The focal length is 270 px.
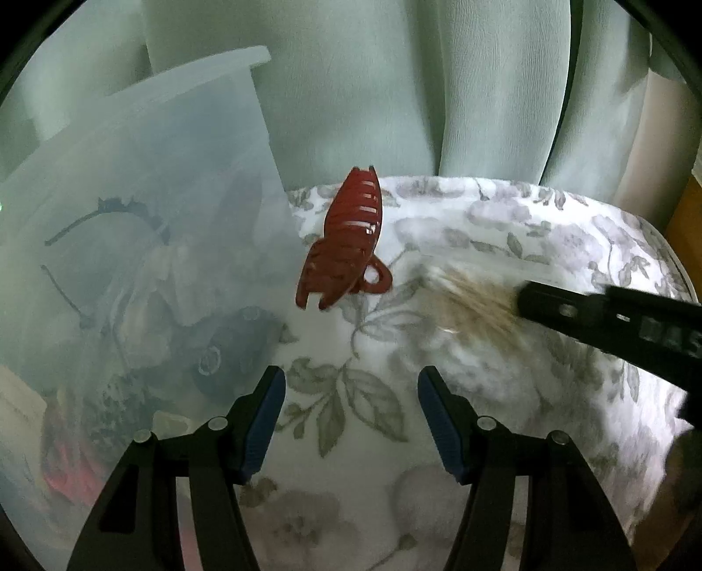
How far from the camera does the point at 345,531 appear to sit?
10.1cm

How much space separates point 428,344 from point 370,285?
6.0cm

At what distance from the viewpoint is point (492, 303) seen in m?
0.159

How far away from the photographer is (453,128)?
177mm

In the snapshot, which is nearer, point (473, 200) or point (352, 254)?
point (352, 254)

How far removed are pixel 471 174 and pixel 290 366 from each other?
0.755ft

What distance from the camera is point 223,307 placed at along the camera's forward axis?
0.129m

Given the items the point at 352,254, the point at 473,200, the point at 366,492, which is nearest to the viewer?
the point at 366,492

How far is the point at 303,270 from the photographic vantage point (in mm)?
146

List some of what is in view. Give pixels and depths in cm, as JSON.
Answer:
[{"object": "flower-printed cloth", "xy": [505, 387], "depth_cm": 12.9}]

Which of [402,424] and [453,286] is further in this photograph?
[453,286]

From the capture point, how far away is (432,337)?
0.157 meters

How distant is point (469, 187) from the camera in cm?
22.1

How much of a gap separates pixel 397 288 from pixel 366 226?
49 mm

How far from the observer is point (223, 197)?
0.108 meters

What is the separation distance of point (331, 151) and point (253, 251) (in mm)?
144

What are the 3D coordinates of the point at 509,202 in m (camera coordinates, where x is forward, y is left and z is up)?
(0.214, -0.153, 0.094)

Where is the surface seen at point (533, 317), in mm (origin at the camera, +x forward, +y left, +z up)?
(107, -88, -8)
